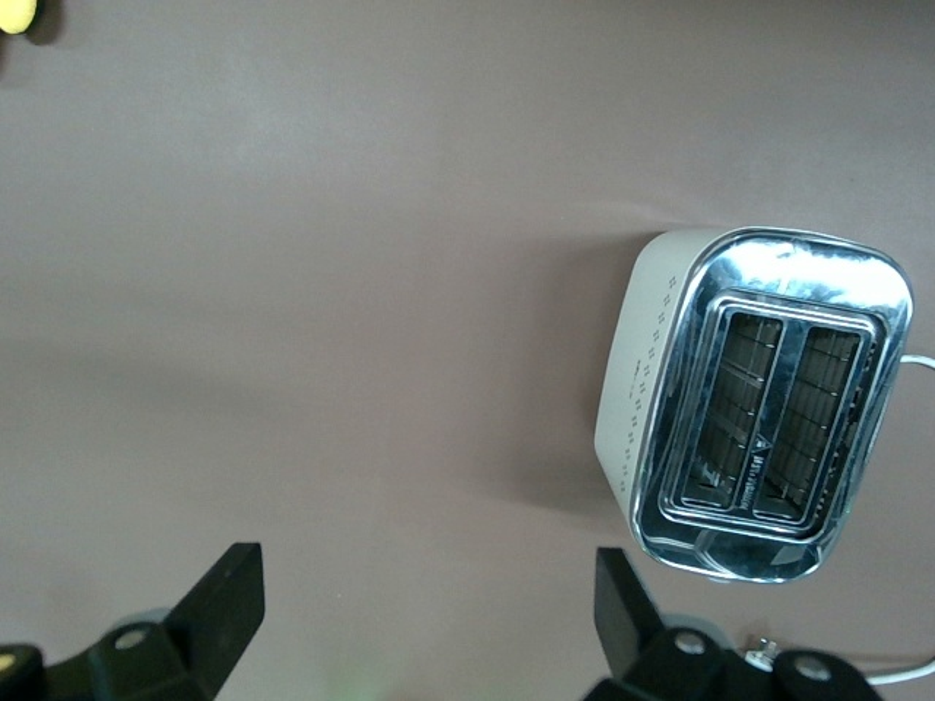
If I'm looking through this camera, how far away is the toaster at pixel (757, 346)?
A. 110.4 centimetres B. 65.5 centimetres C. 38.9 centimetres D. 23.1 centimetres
C. 38.9 centimetres

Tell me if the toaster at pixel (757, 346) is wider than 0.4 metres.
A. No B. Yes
A. No

